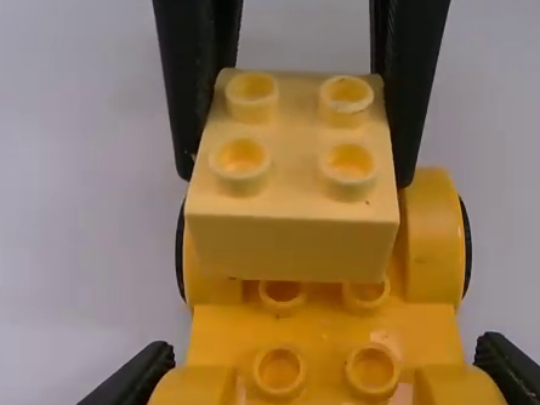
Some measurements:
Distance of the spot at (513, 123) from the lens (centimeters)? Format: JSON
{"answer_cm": 15.2}
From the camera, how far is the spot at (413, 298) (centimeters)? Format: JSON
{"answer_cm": 9.2}
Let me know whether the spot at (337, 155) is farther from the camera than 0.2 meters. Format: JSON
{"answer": false}
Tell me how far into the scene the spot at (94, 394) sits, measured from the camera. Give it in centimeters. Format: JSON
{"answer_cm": 7.4}
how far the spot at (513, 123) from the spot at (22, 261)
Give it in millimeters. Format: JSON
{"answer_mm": 153}
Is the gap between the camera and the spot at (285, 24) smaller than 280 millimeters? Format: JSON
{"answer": true}
